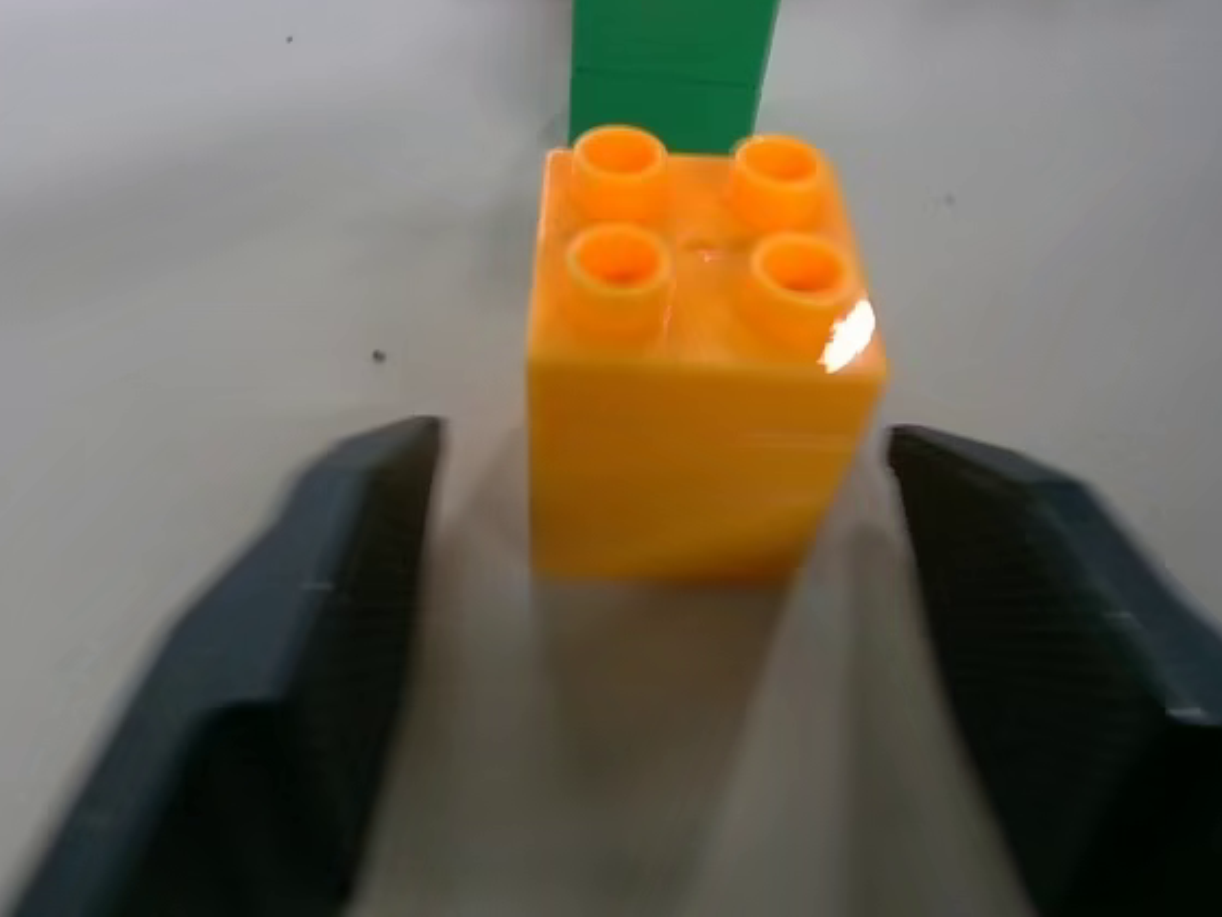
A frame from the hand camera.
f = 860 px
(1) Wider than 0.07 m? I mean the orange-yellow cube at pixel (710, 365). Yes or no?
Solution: No.
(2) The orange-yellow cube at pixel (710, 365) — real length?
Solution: Approximately 0.048 m.
